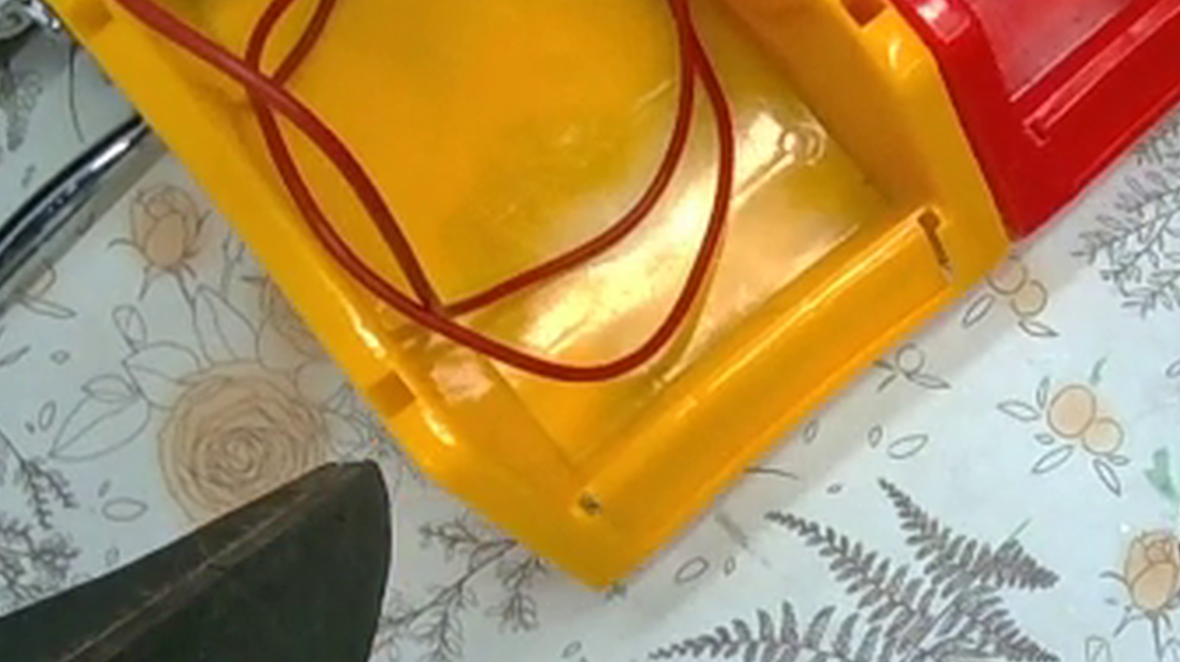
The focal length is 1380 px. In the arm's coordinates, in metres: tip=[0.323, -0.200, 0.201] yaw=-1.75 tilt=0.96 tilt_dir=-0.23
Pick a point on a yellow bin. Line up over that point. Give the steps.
Yellow bin: pixel (495, 64)
Where the gripper would land: (746, 475)
Gap right in the image ≈ -0.059 m
Gap up in the image ≈ 0.097 m
Image right, in the arm's axes = (cos(yaw), sin(yaw)) = (cos(-1.75), sin(-1.75)) = (-0.178, -0.984)
Image up, in the arm's axes = (-sin(yaw), cos(yaw)) = (0.984, -0.178)
Move = gap right × image right + gap up × image up = -0.059 × (-0.178, -0.984) + 0.097 × (0.984, -0.178) = (0.106, 0.041) m
Target = tip + move = (0.323, -0.200) + (0.106, 0.041) = (0.429, -0.159) m
Distance to move = √(0.106² + 0.041²) = 0.114 m
Lined up before moving (within 0.02 m)? 0.114 ≥ 0.02, so no
